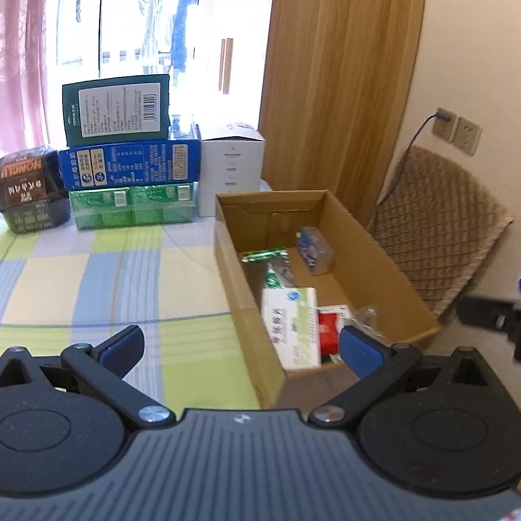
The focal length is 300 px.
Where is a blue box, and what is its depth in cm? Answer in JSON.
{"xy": [173, 160], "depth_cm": 54.4}
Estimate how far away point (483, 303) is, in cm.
13.1
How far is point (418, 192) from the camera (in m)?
0.75
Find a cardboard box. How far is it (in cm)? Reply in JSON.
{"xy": [233, 147], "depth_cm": 57.1}
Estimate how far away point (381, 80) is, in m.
0.72
